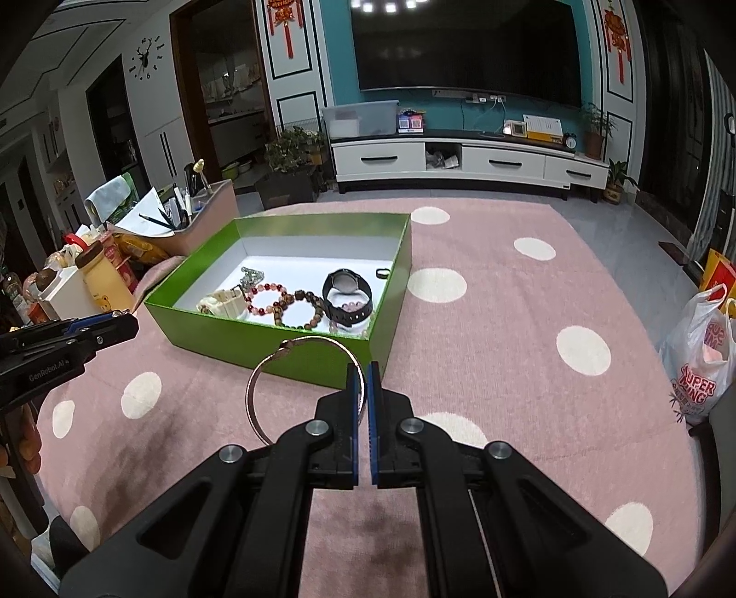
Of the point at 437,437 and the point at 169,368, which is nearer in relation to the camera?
the point at 437,437

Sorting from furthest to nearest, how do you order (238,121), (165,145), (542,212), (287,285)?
(238,121), (165,145), (542,212), (287,285)

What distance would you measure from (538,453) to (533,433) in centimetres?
1.9

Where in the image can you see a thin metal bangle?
[276, 368]

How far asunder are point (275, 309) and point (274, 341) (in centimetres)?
10.9

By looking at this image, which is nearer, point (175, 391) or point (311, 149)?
point (175, 391)

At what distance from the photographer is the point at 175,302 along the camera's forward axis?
1.008ft

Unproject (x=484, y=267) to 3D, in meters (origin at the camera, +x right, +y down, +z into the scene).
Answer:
(0.162, -0.043, 0.356)

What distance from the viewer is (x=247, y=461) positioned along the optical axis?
0.212 feet

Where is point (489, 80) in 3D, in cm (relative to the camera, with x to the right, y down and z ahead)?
(86.4, -150.4, 136.8)

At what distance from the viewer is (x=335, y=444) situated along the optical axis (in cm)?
7.6

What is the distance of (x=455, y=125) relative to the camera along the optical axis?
1.706m

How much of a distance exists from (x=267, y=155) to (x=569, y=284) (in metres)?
2.034

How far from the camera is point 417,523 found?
14.6 centimetres

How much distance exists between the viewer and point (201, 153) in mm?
2118

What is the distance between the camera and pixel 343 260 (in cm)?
39.6

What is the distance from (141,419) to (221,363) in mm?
123

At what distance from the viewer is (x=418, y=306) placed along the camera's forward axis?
12.32 inches
